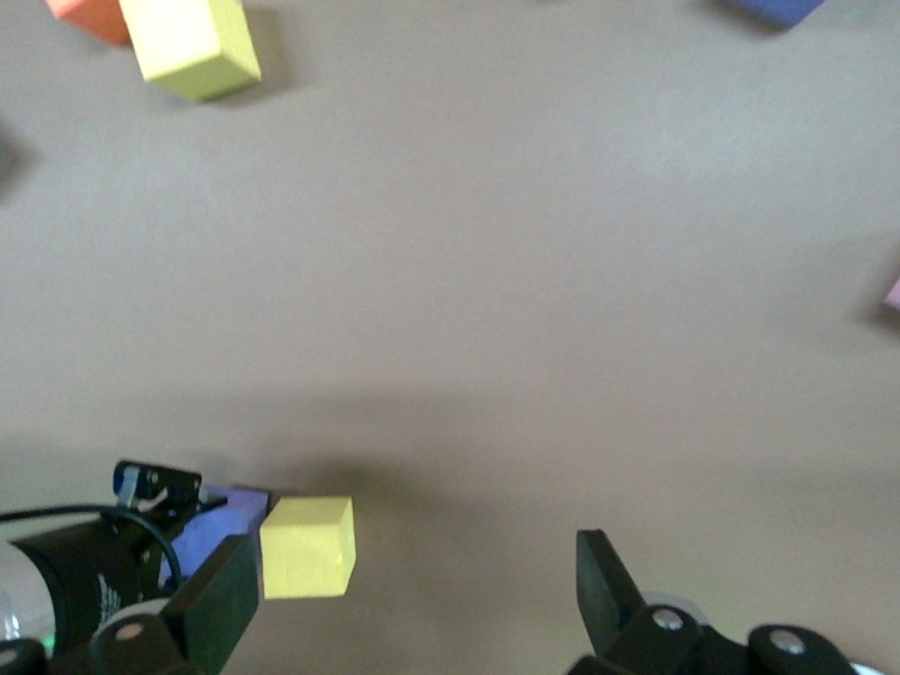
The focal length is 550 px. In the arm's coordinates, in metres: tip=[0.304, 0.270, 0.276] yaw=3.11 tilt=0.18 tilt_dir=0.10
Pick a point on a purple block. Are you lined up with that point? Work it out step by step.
Purple block: at (245, 512)
Where the gripper would land: (497, 364)
Gap right in the picture: about -0.193 m
Gap up in the picture: about -0.109 m
Picture right, in the arm's axes = (cos(yaw), sin(yaw)) = (cos(3.11), sin(3.11)) = (-1.000, 0.032)
Picture up, in the arm's axes = (-sin(yaw), cos(yaw)) = (-0.032, -1.000)
Move = gap right * picture right + gap up * picture up = -0.193 * (-1.000, 0.032) + (-0.109) * (-0.032, -1.000) = (0.196, 0.103) m
New position = tip + move = (0.304, 0.270) + (0.196, 0.103) = (0.500, 0.373) m
Distance to move = sqrt(0.196^2 + 0.103^2) = 0.221 m
Lined up (within 0.02 m)? 0.221 >= 0.02, so no
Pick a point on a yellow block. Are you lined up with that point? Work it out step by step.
Yellow block: at (307, 540)
Where the gripper would land: (497, 364)
Gap right in the picture: about -0.133 m
Gap up in the picture: about -0.118 m
Picture right, in the arm's axes = (cos(yaw), sin(yaw)) = (cos(3.11), sin(3.11)) = (-1.000, 0.032)
Picture up, in the arm's axes = (-sin(yaw), cos(yaw)) = (-0.032, -1.000)
Move = gap right * picture right + gap up * picture up = -0.133 * (-1.000, 0.032) + (-0.118) * (-0.032, -1.000) = (0.137, 0.114) m
New position = tip + move = (0.304, 0.270) + (0.137, 0.114) = (0.441, 0.384) m
Distance to move = sqrt(0.137^2 + 0.114^2) = 0.178 m
Lined up (within 0.02 m)? 0.178 >= 0.02, so no
